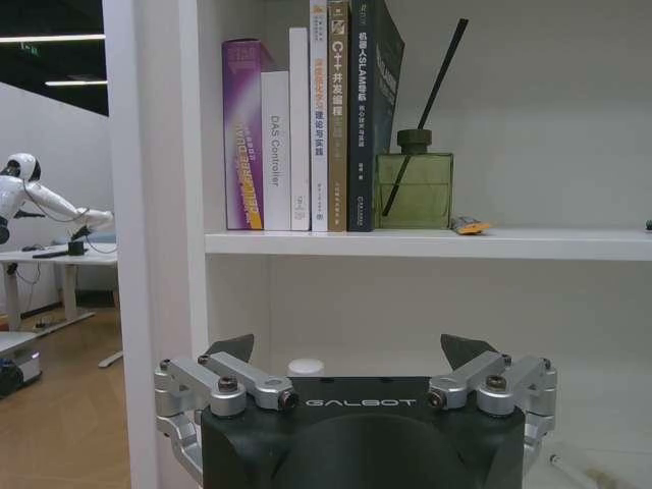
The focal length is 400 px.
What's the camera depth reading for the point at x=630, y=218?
56.3 centimeters.
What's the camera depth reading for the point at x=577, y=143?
55.9 centimeters.
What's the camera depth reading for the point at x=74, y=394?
223.1 centimeters.
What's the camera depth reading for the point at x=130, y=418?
68.7 centimeters.
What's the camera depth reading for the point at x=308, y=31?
40.5 centimeters.
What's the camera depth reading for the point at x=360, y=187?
41.8 centimeters.
